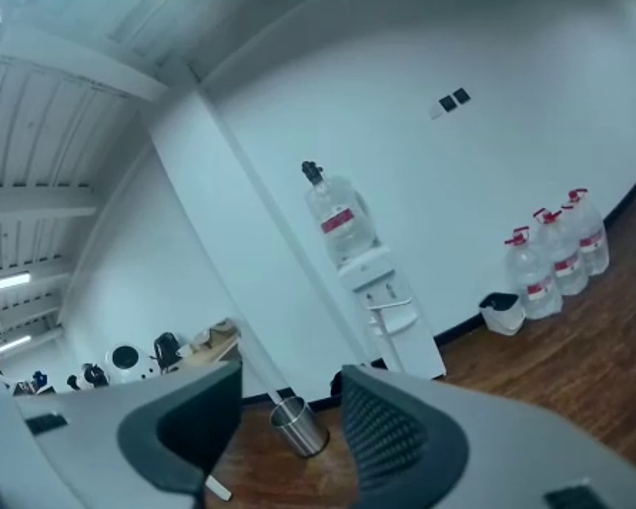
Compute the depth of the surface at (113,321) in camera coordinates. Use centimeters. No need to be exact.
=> 212 centimeters
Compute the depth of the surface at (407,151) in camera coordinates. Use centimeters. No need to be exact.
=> 122 centimeters
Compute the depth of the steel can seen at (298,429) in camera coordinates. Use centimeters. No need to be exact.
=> 98 centimeters
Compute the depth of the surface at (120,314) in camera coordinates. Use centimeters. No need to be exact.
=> 205 centimeters
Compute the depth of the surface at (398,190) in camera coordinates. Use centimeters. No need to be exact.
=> 127 centimeters
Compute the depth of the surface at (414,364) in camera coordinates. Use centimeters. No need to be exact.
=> 112 centimeters
